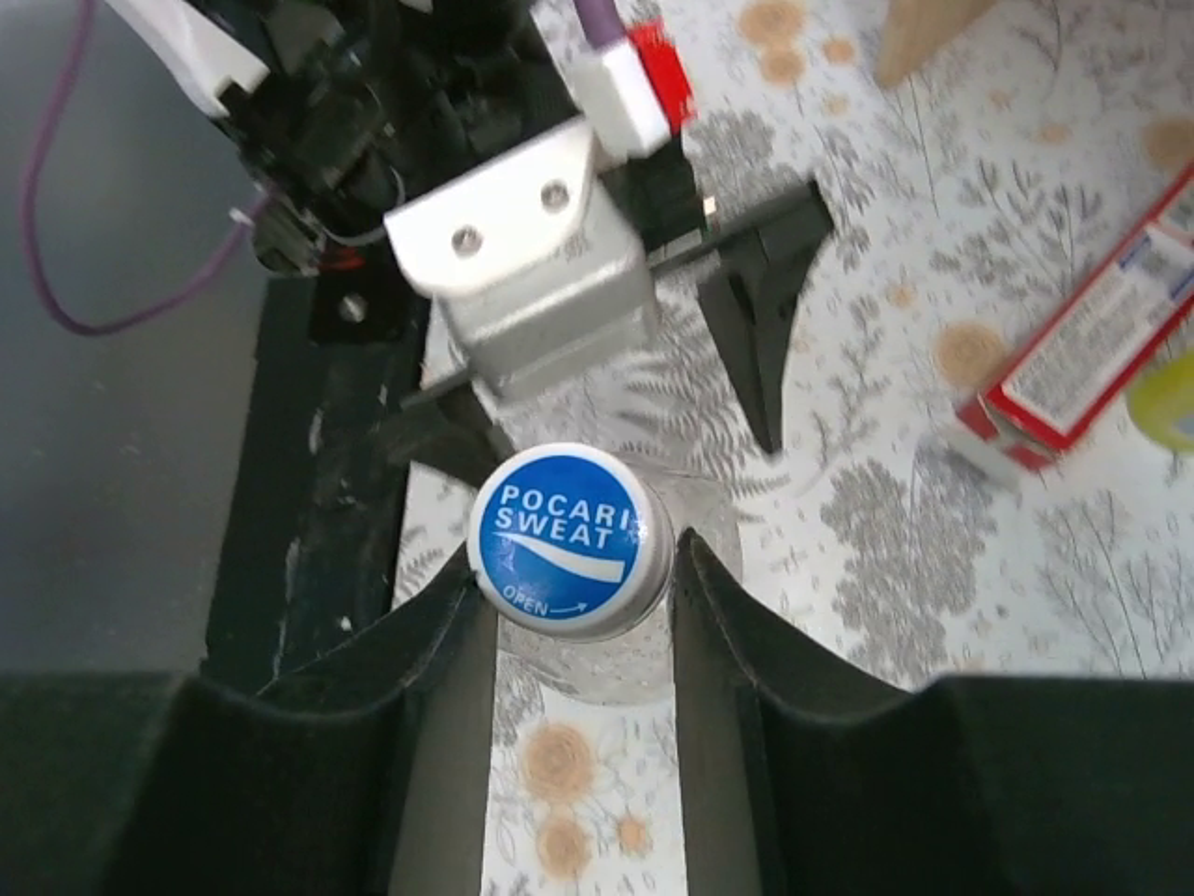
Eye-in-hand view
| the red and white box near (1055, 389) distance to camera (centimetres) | 36.4 |
